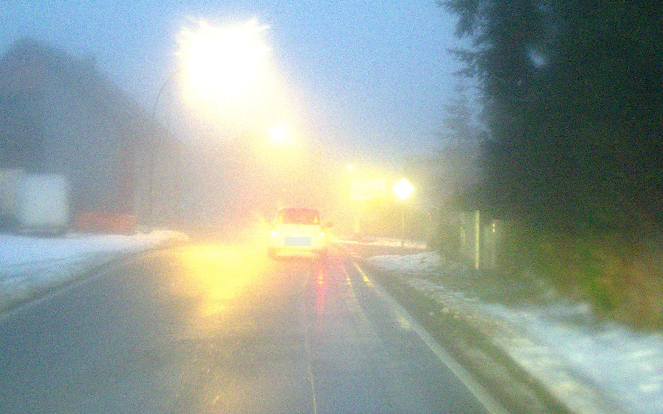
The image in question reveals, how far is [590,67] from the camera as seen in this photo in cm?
1453

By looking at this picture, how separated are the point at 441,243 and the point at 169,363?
872 inches

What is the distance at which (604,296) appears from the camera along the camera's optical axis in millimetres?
12761

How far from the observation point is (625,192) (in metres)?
11.7

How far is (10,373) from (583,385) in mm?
4514

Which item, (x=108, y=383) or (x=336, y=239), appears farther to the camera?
(x=336, y=239)

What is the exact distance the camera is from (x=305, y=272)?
30453 mm

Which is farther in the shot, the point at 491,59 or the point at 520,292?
the point at 491,59

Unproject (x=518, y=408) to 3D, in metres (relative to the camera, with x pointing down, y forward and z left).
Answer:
(1.46, 8.47, -1.36)

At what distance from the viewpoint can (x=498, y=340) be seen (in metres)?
12.1

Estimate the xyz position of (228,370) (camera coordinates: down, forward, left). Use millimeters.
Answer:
(1398, 9901, 841)

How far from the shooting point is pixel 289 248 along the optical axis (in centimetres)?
3057

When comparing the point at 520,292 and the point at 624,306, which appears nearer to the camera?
the point at 624,306

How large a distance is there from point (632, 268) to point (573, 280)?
3.45 meters

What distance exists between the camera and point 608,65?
1347cm

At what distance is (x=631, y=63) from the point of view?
493 inches

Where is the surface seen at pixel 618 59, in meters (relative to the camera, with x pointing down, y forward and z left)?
(-1.58, 13.16, -3.22)

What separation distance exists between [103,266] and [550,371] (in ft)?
49.9

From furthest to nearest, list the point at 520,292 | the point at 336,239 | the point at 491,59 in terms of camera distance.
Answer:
1. the point at 336,239
2. the point at 491,59
3. the point at 520,292

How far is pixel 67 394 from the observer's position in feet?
28.4

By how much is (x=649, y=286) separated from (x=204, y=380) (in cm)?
451

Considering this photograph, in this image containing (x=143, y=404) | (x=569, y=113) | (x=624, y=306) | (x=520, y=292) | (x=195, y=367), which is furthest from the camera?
(x=520, y=292)

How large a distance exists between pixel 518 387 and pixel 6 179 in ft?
131
